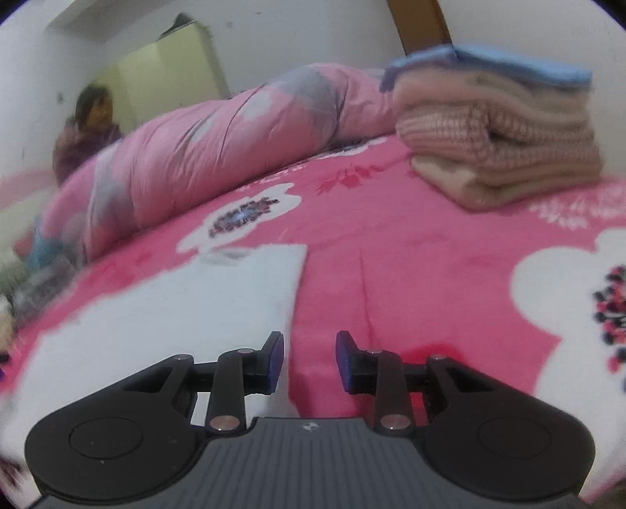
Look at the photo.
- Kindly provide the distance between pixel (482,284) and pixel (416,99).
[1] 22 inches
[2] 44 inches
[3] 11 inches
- [3]
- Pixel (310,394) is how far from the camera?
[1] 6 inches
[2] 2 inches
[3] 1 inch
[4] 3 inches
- [1]
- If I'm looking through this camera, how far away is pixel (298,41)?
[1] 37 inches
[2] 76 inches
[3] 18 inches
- [2]
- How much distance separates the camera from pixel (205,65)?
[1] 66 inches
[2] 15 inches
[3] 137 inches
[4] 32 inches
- [1]
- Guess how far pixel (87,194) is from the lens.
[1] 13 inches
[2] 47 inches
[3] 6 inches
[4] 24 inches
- [4]
